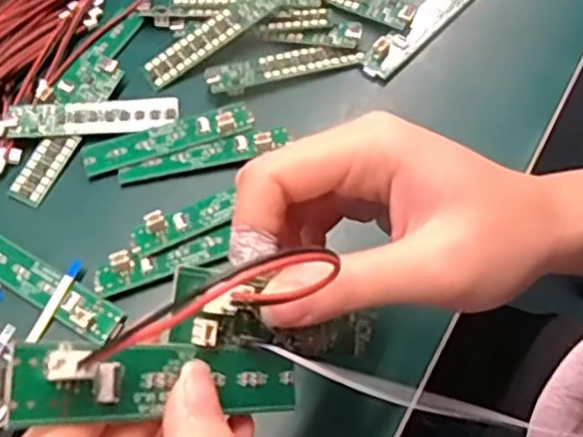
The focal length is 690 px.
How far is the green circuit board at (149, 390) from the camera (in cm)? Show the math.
Endpoints: (9, 386), (293, 370)
Physical size ≈ 7.1 cm
Apparent size = √((293 - 9)² + (386 - 370)²) = 284 px
Distance = focal length × physical size / apparent size = 690 × 7.1 / 284 = 17.2 cm
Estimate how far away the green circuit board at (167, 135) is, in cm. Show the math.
Endpoints: (83, 163), (251, 111)
Physical size ≈ 8.7 cm
Apparent size = √((251 - 83)² + (163 - 111)²) = 176 px
Distance = focal length × physical size / apparent size = 690 × 8.7 / 176 = 34.1 cm
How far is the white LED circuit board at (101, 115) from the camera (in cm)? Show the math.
Endpoints: (4, 123), (179, 113)
Physical size ≈ 8.8 cm
Apparent size = √((179 - 4)² + (123 - 113)²) = 175 px
Distance = focal length × physical size / apparent size = 690 × 8.8 / 175 = 34.7 cm
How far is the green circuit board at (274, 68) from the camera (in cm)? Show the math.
Endpoints: (206, 85), (359, 51)
Physical size ≈ 8.1 cm
Apparent size = √((359 - 206)² + (85 - 51)²) = 157 px
Distance = focal length × physical size / apparent size = 690 × 8.1 / 157 = 35.6 cm
